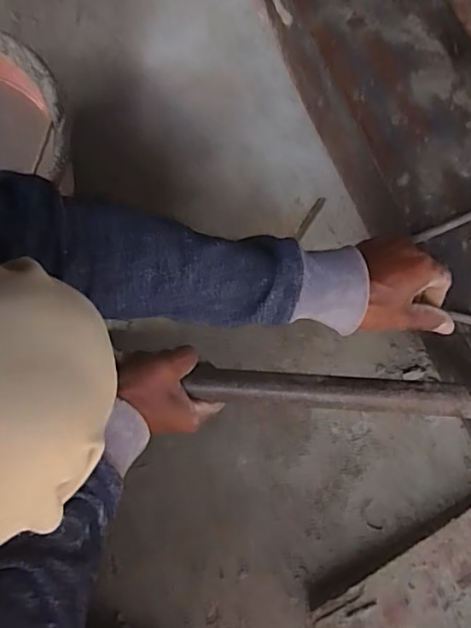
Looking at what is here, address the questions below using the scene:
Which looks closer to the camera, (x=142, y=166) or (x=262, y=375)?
(x=262, y=375)

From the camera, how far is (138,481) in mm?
615

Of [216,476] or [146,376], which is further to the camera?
[216,476]

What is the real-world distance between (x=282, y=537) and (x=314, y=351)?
208 millimetres

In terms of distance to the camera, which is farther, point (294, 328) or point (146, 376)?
point (294, 328)

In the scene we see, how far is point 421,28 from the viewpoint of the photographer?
1.792ft

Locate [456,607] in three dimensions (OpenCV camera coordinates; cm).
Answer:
(23.5, 31.0, 60.6)

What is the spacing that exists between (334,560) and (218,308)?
35.1cm

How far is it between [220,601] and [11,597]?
0.333m

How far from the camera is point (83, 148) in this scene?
65.7 cm

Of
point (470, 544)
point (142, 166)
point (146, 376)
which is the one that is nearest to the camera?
point (146, 376)

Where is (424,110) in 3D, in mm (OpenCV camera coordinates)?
(188, -204, 536)

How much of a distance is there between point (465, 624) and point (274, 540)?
217mm

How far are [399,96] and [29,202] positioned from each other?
1.238 feet

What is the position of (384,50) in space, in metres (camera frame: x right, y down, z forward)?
(0.151, -0.268, 0.541)

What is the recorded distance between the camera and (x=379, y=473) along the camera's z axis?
628 millimetres

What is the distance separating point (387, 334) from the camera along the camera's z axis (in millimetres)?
645

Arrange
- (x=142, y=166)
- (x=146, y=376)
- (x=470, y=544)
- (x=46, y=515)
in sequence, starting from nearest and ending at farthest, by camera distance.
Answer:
(x=46, y=515), (x=146, y=376), (x=470, y=544), (x=142, y=166)

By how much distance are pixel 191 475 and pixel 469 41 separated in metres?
0.583

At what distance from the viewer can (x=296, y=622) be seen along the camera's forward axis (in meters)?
0.604

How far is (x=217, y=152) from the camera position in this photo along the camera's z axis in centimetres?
67.3

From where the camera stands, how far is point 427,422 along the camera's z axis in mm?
630

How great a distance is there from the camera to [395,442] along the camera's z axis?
630 mm
